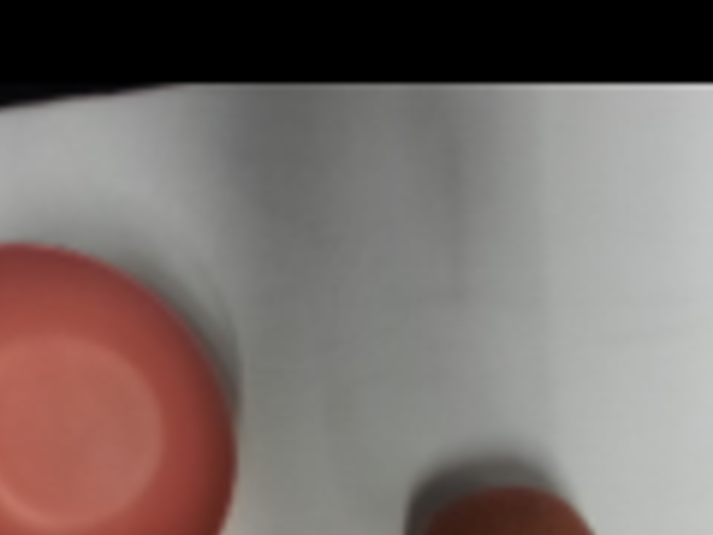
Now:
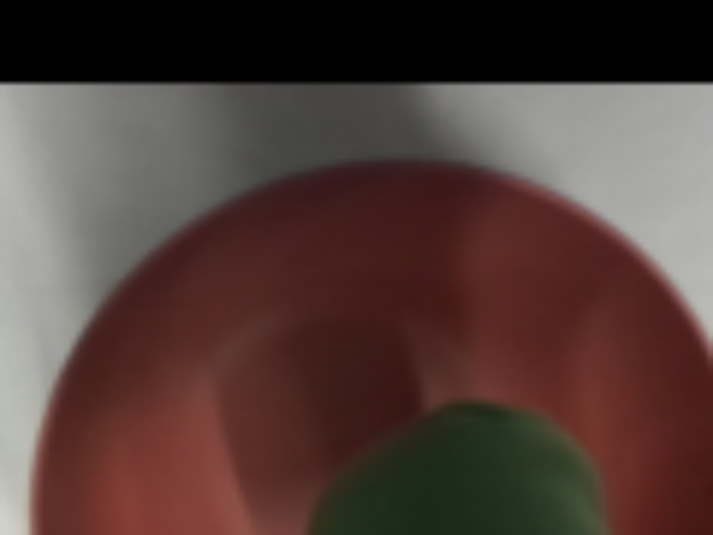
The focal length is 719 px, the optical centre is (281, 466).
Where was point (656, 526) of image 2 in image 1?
[212, 480]
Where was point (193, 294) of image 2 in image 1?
out of view
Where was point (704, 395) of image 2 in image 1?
[220, 399]
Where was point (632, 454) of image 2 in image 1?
[207, 437]
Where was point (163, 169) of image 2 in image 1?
out of view
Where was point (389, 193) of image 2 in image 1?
[54, 262]
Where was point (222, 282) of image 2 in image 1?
out of view
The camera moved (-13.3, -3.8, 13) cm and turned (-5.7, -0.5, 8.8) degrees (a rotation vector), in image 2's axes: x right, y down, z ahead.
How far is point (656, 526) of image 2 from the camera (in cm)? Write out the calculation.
Same point in image 1: (212, 480)
Lens distortion: small
Without the rotation = (212, 480) rotated by (5.7, 0.5, -8.8) degrees = (216, 419)
Shift in x = 216 − 656 = -440 px
Pixels from centre = 216 − 281 = -65 px
Depth = (focal length × move right − pixels from centre × move ahead) ÷ shift = (719 × (-13.3) − (-65) × 13) ÷ (-440) = (-9562.7 − (-845)) ÷ (-440) = -8717.7 ÷ (-440) = 19.8 cm
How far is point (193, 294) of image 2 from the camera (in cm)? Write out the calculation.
Same point in image 1: out of view, so can't triangulate
Depth ≈ 18.4 cm
